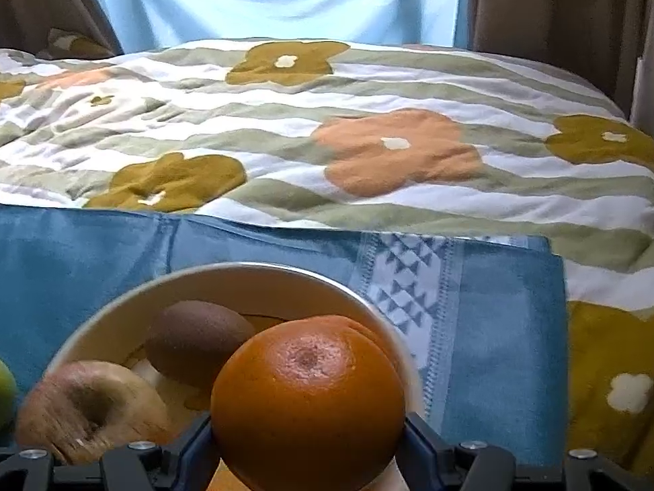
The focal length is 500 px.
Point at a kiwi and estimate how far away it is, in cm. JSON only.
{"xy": [198, 335], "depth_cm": 26.0}
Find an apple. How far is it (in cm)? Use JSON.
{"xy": [89, 402], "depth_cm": 19.9}
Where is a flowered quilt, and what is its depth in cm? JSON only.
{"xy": [297, 145], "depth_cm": 82.9}
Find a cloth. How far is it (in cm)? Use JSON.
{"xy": [60, 254], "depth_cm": 38.7}
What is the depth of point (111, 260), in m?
0.373
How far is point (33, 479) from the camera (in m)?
0.076
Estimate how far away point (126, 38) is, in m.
1.588
